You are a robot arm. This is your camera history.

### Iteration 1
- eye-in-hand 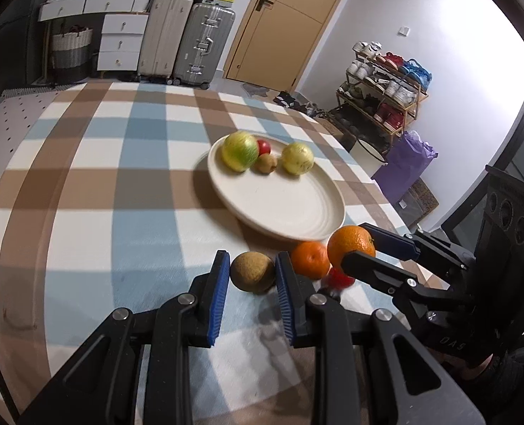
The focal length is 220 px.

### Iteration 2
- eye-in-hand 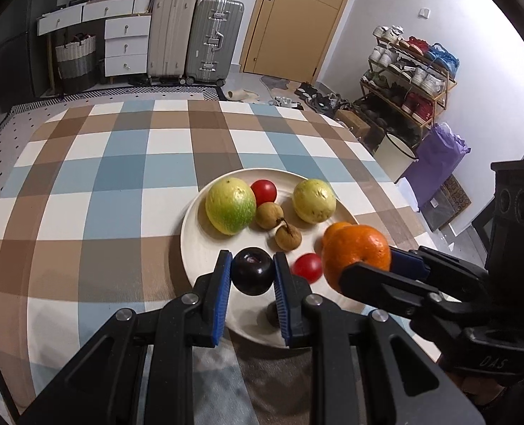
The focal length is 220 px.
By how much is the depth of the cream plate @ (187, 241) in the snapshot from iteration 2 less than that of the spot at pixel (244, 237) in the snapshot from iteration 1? 4.9 centimetres
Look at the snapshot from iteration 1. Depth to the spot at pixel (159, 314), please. 6.7 centimetres
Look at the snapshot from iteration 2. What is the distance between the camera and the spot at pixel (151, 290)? 16.1 centimetres
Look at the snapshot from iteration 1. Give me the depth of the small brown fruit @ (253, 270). 11.8 centimetres
